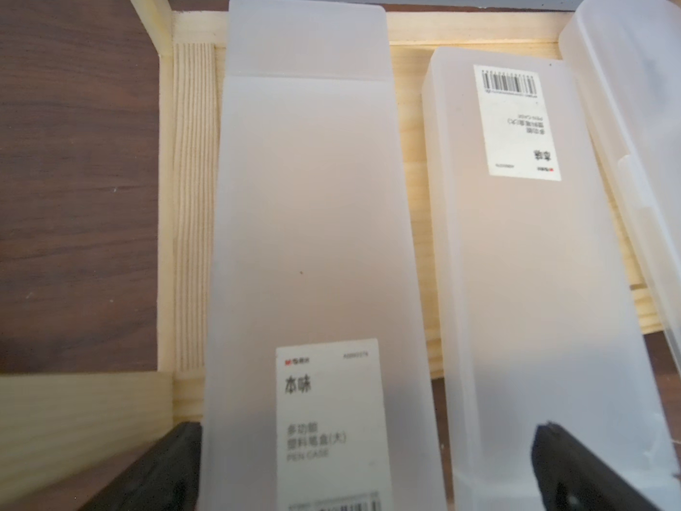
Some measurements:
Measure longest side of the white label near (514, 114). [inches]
About 2.1 in, I think.

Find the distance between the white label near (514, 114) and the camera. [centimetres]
That's 14.9 cm.

